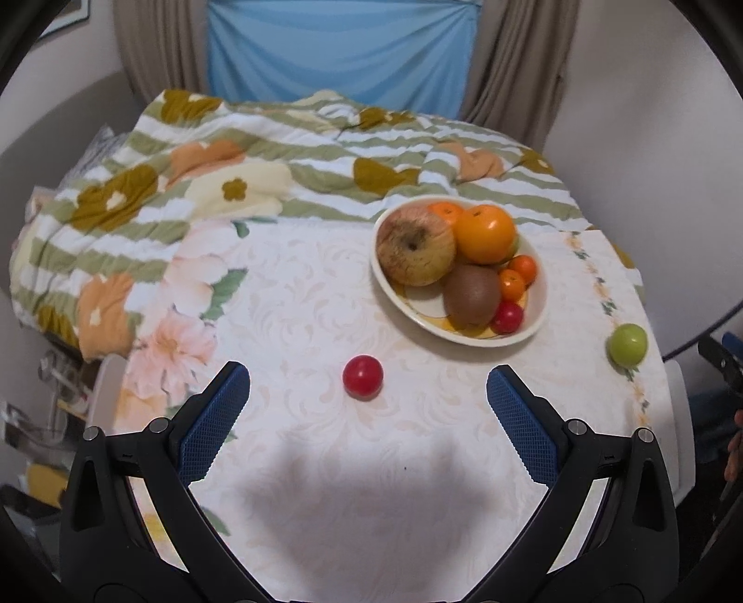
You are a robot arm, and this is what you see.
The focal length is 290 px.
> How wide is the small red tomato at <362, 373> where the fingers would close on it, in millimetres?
30 mm
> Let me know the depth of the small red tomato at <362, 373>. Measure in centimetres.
20.2 cm
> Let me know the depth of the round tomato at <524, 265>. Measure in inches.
10.7 in
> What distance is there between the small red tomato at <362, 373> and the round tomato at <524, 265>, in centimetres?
20.1 cm
